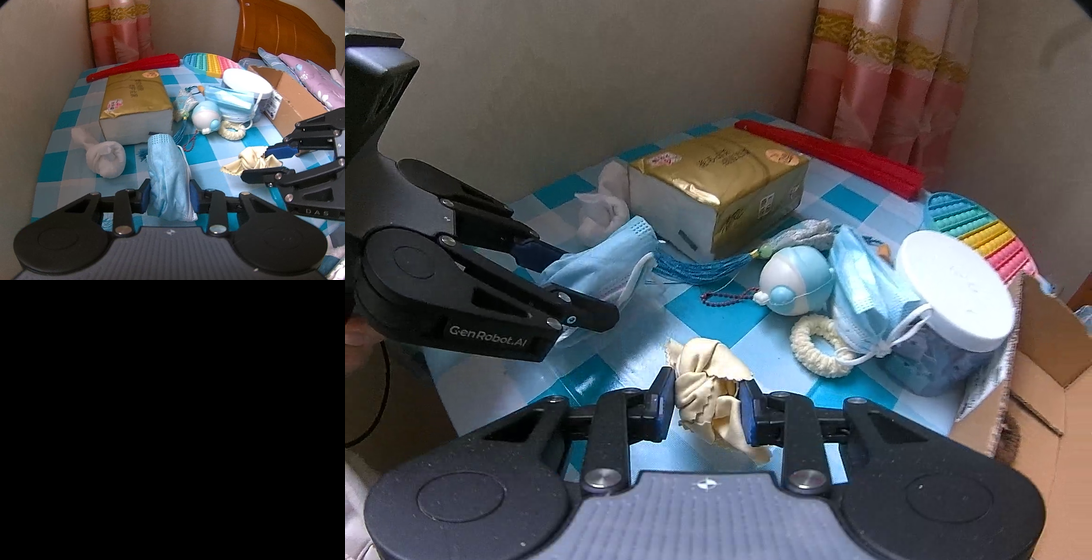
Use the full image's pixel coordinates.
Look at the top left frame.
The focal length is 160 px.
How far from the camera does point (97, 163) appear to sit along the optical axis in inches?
7.10

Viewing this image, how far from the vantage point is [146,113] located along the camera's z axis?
0.20 metres

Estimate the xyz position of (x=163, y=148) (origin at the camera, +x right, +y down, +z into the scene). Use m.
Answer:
(-0.007, 0.004, 0.153)

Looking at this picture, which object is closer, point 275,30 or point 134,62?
point 134,62

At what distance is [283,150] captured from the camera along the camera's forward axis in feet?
0.49

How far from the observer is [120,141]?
0.718 ft

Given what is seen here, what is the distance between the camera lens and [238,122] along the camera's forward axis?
0.836ft

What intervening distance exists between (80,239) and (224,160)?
206mm

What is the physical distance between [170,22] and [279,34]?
2.949 feet

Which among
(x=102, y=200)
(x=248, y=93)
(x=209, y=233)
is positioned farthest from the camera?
(x=248, y=93)

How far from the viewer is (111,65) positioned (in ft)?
1.45

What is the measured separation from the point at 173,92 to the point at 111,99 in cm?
16.7

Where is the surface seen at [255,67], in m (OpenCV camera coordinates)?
(0.206, -0.188, 0.321)

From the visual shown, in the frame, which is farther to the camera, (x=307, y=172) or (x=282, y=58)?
(x=282, y=58)

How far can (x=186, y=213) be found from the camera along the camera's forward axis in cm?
13.1

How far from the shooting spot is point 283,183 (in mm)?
107

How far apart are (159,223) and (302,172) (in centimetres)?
14.9
